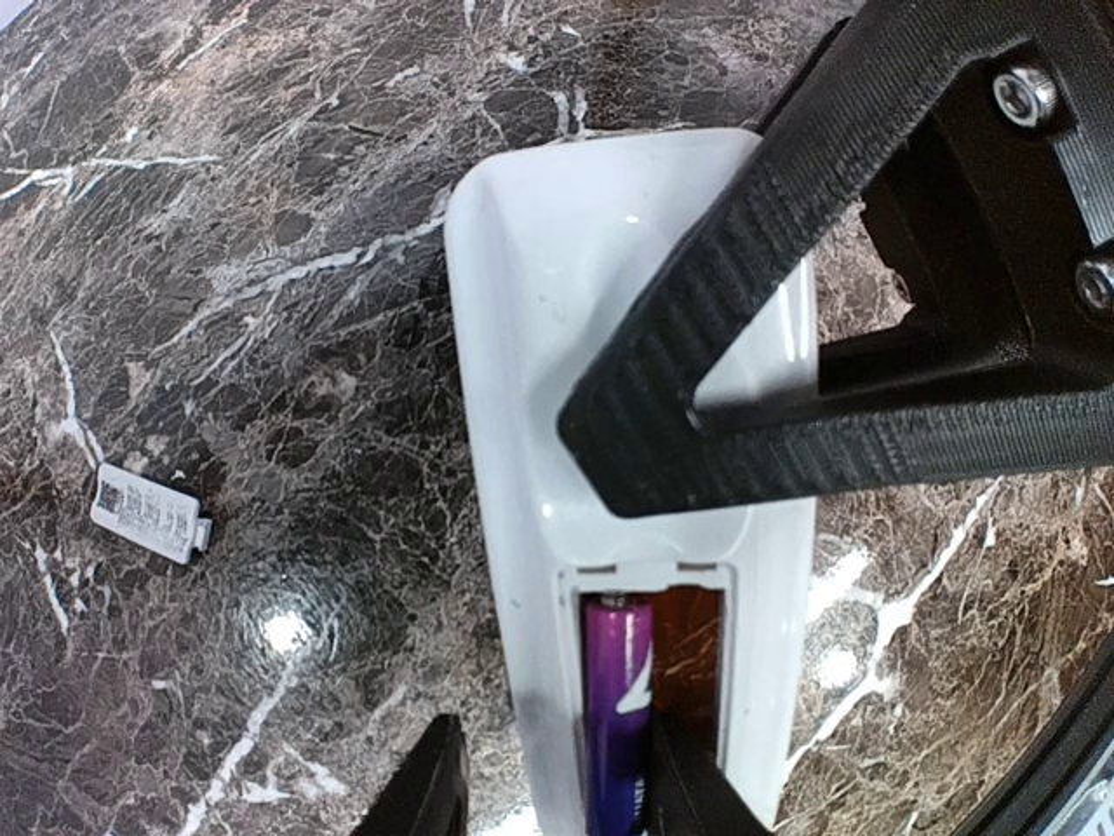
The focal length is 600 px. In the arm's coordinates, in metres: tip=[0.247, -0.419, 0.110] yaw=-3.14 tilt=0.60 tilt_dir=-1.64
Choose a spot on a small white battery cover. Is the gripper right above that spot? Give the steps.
Small white battery cover: pixel (154, 512)
Going straight down, the gripper lands at: (556, 737)
Gap right in the picture ≈ -0.140 m
Gap up in the picture ≈ 0.039 m
Picture right, in the arm's axes = (cos(yaw), sin(yaw)) = (cos(-3.14), sin(-3.14)) = (-1.000, -0.002)
Picture up, in the arm's axes = (-sin(yaw), cos(yaw)) = (0.002, -1.000)
Move = gap right × picture right + gap up × picture up = -0.140 × (-1.000, -0.002) + 0.039 × (0.002, -1.000) = (0.140, -0.039) m
Goal = tip + move = (0.247, -0.419) + (0.140, -0.039) = (0.387, -0.458) m
Distance to move = √(0.140² + (-0.039)²) = 0.145 m
Lined up (within 0.02 m)? 0.145 ≥ 0.02, so no
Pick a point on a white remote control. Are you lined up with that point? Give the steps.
White remote control: pixel (592, 279)
Going straight down, the gripper lands at: (556, 737)
Gap right in the picture ≈ 0.004 m
Gap up in the picture ≈ 0.065 m
Picture right, in the arm's axes = (cos(yaw), sin(yaw)) = (cos(-3.14), sin(-3.14)) = (-1.000, -0.002)
Picture up, in the arm's axes = (-sin(yaw), cos(yaw)) = (0.002, -1.000)
Move = gap right × picture right + gap up × picture up = 0.004 × (-1.000, -0.002) + 0.065 × (0.002, -1.000) = (-0.004, -0.065) m
Goal = tip + move = (0.247, -0.419) + (-0.004, -0.065) = (0.243, -0.484) m
Distance to move = √((-0.004)² + (-0.065)²) = 0.065 m
Lined up (within 0.02 m)? 0.065 ≥ 0.02, so no
